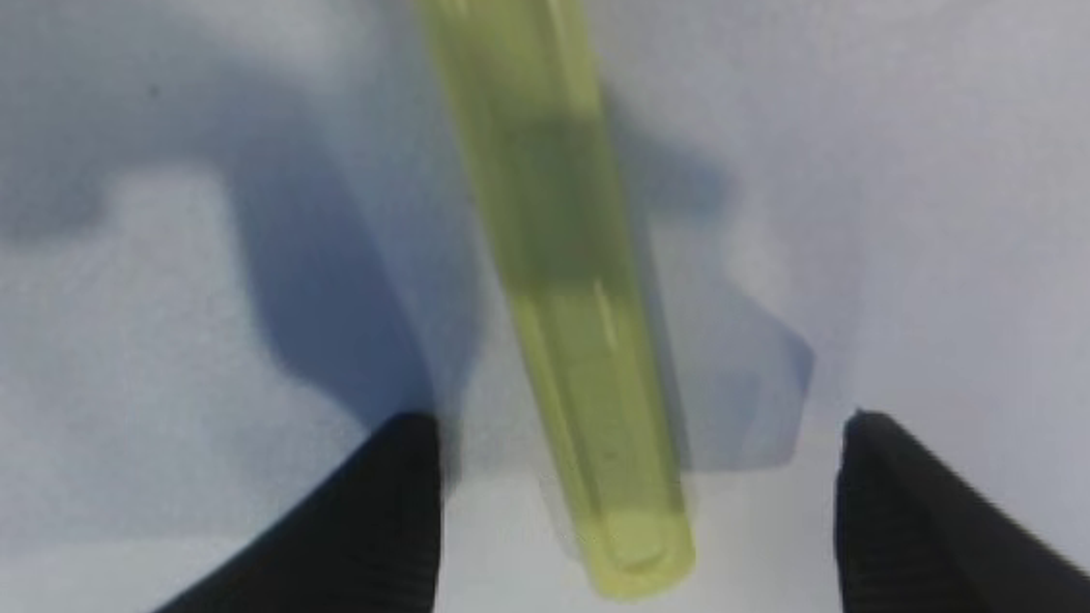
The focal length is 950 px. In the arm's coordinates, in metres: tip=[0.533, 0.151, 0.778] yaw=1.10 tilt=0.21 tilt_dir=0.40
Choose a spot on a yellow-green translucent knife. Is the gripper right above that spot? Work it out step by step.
Yellow-green translucent knife: at (563, 244)
Going straight down, the gripper lands at: (637, 485)
Error right in the picture: about -0.009 m
Error up in the picture: about 0.035 m
Picture right, in the arm's axes = (cos(yaw), sin(yaw)) = (cos(1.10), sin(1.10)) = (0.454, 0.891)
Picture up, in the arm's axes = (-sin(yaw), cos(yaw)) = (-0.891, 0.454)
Move = error right * picture right + error up * picture up = -0.009 * (0.454, 0.891) + 0.035 * (-0.891, 0.454) = (-0.035, 0.008) m
New position = tip + move = (0.533, 0.151) + (-0.035, 0.008) = (0.498, 0.159) m
Distance to move = sqrt((-0.035)^2 + 0.008^2) = 0.036 m
Lined up (within 0.02 m)? 0.036 >= 0.02, so no
